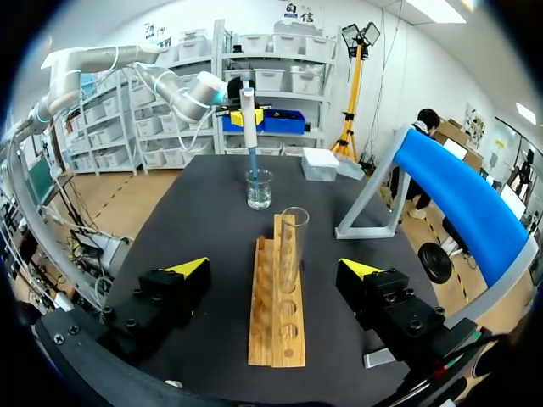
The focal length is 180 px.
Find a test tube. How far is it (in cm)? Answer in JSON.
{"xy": [294, 218], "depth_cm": 13.5}
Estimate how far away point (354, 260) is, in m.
0.329
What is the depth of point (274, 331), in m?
0.155
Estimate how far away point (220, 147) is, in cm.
187.6
